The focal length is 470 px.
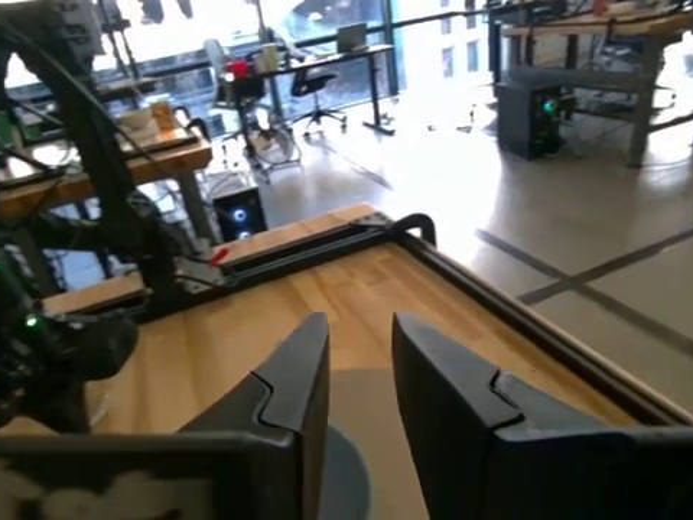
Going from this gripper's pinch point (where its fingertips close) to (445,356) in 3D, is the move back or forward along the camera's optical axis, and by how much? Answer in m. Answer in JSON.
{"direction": "back", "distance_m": 0.027}

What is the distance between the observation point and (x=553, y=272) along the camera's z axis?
211.9 cm

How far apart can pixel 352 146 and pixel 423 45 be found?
1.452 metres

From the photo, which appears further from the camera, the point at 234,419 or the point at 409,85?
the point at 409,85

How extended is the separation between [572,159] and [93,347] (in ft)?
11.367

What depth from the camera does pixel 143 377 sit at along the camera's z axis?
0.557 metres

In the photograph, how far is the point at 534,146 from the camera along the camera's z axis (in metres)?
3.361

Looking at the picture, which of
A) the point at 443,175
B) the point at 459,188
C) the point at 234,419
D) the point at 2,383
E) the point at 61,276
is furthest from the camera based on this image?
the point at 443,175

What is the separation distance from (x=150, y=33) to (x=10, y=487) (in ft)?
15.825

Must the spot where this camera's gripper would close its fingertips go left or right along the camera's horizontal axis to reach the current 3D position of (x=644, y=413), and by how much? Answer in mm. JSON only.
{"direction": "right", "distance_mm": 247}

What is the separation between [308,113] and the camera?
4714 millimetres

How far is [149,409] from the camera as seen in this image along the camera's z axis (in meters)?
0.505

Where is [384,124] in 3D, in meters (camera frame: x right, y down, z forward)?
(0.381, -1.362, 4.749)

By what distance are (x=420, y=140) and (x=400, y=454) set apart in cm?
398.1

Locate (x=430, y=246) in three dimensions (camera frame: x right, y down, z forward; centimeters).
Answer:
(12.6, -2.1, 71.4)

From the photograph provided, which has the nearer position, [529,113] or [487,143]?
[529,113]

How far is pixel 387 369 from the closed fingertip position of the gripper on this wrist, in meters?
0.418

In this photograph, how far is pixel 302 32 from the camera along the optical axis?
4.461 m

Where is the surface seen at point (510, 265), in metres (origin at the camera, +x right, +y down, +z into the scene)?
(0.759, 0.023, 2.216)

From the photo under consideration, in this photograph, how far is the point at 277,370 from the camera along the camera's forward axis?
0.246 feet

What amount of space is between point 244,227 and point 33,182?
960 millimetres

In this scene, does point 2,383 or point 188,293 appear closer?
point 2,383

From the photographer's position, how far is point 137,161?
1576mm

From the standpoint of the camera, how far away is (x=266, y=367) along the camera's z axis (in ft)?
0.251

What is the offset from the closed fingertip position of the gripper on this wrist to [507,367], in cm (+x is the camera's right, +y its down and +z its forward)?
(16.0, 9.3, 38.2)

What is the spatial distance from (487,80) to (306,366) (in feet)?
17.307

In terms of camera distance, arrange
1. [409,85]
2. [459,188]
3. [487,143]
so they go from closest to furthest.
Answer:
[459,188] → [487,143] → [409,85]
